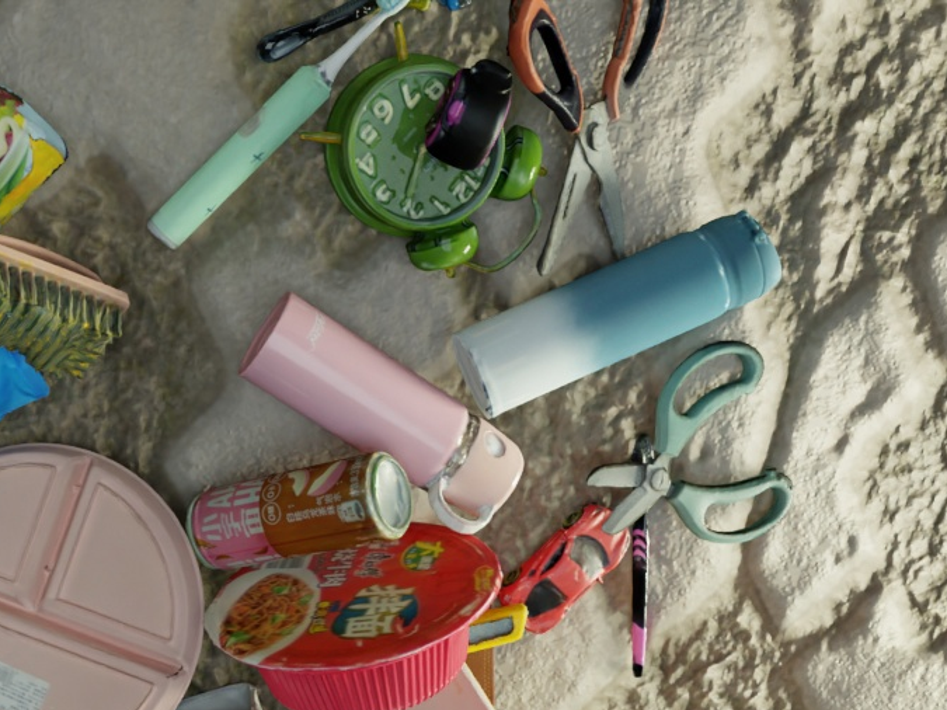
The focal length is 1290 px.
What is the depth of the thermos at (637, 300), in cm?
86.6
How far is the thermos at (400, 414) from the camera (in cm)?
86.1
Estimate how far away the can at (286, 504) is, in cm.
84.8
